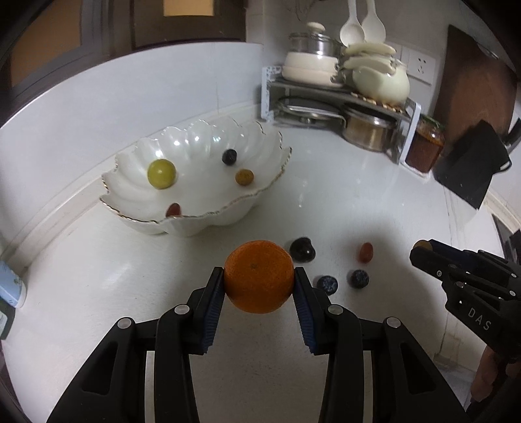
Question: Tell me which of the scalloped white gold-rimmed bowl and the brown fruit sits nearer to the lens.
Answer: Looks like the scalloped white gold-rimmed bowl.

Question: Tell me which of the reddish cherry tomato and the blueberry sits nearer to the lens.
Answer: Looks like the reddish cherry tomato.

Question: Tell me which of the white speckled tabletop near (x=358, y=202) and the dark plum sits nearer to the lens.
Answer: Looks like the dark plum.

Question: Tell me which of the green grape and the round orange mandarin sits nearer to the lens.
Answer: Looks like the round orange mandarin.

